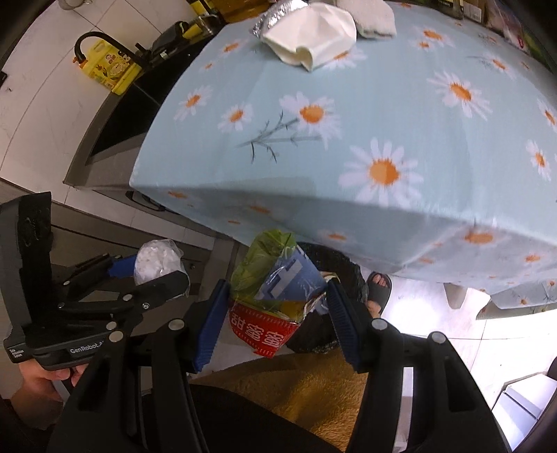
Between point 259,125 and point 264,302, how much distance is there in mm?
143

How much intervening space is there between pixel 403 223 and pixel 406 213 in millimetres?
21

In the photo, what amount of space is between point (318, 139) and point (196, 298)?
47.52 inches

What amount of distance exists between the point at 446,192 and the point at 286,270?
113 millimetres

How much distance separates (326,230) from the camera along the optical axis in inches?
8.89

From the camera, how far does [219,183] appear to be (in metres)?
0.17

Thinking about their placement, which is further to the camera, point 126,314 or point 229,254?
point 229,254

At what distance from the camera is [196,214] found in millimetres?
330

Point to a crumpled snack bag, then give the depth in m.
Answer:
(268, 296), 0.109 m

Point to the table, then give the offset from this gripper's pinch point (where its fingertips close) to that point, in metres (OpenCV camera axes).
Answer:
(400,104), offset (0.097, -0.137, -0.004)

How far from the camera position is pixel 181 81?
0.26 m

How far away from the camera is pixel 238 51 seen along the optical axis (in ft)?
0.76

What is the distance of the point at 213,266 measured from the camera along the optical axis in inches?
45.60

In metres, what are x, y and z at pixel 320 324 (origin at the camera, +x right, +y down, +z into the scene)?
(0.111, 0.234, 0.492)

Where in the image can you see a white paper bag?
(313, 31)

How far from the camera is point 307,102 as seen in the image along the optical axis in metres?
0.16

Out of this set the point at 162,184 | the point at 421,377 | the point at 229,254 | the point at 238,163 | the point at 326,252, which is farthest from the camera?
the point at 229,254

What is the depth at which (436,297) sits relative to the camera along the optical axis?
29.26 inches

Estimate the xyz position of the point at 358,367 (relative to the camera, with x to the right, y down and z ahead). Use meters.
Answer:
(0.030, 0.050, 0.062)

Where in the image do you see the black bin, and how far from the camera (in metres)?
(335, 268), 0.493 metres
